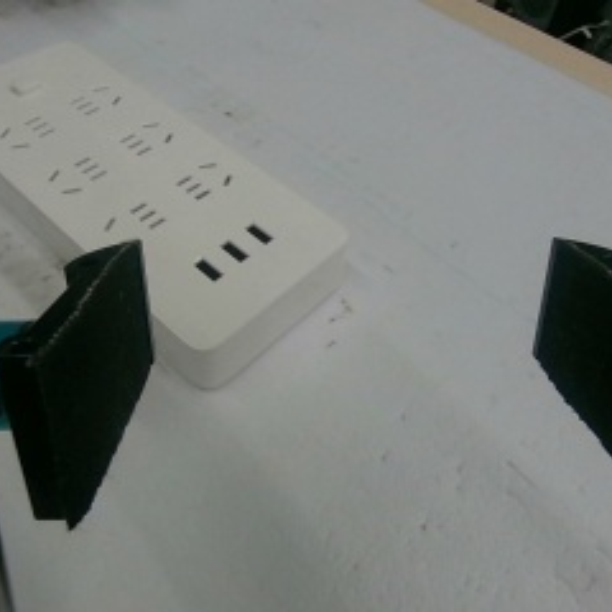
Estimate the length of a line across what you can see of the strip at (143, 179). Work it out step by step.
Actual span ≈ 9.0 cm
Edges: (67, 259), (197, 125)
Apparent span = √((197 − 67)² + (259 − 125)²) = 187 px
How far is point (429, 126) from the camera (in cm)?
33.4
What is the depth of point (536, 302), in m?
0.257
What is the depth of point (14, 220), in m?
0.269
